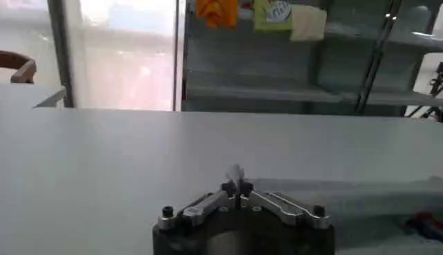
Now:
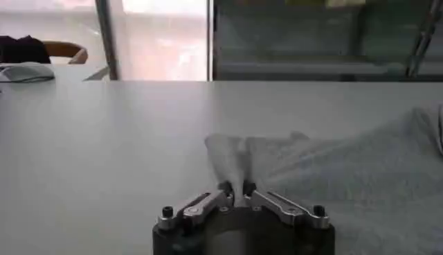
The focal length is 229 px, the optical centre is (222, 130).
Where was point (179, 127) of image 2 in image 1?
[157, 174]
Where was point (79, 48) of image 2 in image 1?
[26, 60]
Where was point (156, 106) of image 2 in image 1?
[127, 145]
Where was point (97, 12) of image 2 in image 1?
[51, 19]
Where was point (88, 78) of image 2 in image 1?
[40, 105]
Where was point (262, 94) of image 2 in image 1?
[240, 129]
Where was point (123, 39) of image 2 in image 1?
[80, 53]
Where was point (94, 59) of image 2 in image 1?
[44, 72]
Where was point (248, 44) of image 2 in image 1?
[215, 67]
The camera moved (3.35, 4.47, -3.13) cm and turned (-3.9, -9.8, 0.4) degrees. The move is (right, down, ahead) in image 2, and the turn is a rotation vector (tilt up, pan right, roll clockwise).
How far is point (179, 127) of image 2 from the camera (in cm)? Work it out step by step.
In image 1: (157, 174)
Lens distortion: small
Corrected for the turn = (157, 174) rotated by (3.9, 9.8, -0.4) degrees = (198, 157)
Disparity in y = 157 - 127 = 30 px
Pixels from centre = 157 - 130 = 27 px
Depth = (focal length * move down - pixels from centre * move ahead) / disparity = (229 * 4.47 - 27 * (-3.13)) / 30 = (1023.63 - (-84.51)) / 30 = 1108.14 / 30 = 36.9 cm
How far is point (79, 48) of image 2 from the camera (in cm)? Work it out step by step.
In image 1: (26, 60)
Lens distortion: small
Corrected for the turn = (26, 60) rotated by (3.9, 9.8, -0.4) degrees = (82, 53)
Disparity in y = 53 - 48 = 5 px, too small to triangulate
Depth ~ 140.4 cm
